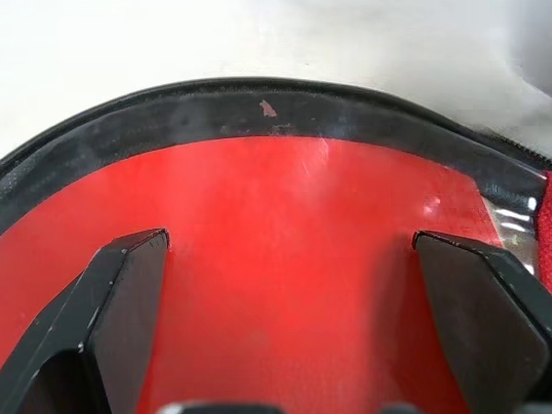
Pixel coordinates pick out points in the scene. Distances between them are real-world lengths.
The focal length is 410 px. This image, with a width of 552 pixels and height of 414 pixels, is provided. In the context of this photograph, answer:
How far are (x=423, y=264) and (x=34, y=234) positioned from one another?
0.338 feet

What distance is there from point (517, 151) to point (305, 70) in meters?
0.08

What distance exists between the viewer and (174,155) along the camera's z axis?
12.4 cm

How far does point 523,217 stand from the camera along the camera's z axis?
0.366 ft

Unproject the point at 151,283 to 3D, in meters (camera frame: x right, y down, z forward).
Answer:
(-0.028, 0.017, 0.090)

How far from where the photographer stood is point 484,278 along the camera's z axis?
2.91 inches

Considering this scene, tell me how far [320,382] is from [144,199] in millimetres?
68

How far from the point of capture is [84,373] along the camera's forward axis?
0.06m

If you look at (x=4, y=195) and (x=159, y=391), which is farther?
(x=4, y=195)

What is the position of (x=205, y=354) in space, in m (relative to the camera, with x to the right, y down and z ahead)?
(-0.016, 0.034, 0.091)

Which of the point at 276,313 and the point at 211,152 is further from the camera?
the point at 211,152

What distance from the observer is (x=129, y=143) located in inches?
4.94

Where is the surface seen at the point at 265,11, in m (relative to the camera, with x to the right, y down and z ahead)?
(-0.005, -0.084, 0.174)

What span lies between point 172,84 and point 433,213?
0.09 metres

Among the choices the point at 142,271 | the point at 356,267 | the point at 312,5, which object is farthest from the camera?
the point at 312,5

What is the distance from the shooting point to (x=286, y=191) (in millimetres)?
117

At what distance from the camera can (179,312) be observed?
0.318ft

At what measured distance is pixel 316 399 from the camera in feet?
0.29

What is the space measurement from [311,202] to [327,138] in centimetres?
2.4

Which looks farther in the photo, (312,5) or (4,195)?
(312,5)

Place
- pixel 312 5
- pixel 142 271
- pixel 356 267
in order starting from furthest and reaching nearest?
pixel 312 5 → pixel 356 267 → pixel 142 271

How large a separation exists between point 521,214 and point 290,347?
73 mm

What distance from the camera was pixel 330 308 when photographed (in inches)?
3.84
